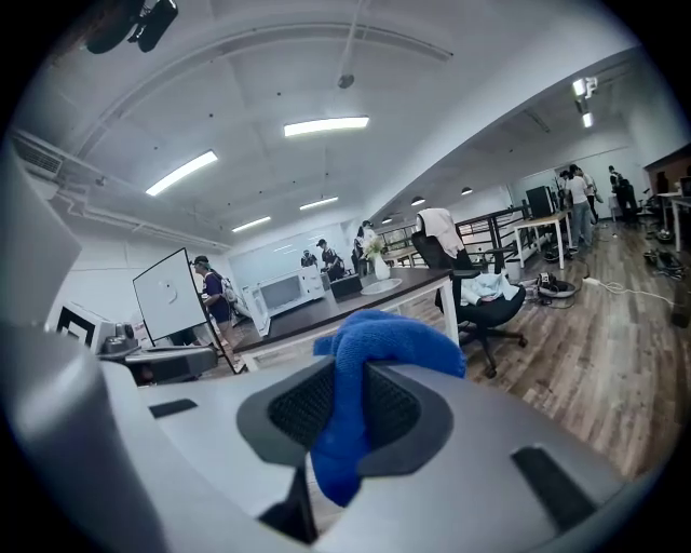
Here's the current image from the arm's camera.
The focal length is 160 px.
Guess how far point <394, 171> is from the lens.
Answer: 3.58 meters
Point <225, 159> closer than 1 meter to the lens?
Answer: Nope
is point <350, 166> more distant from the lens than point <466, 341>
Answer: Yep
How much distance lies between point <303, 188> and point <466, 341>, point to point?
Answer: 5.72 meters
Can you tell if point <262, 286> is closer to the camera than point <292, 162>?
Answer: Yep
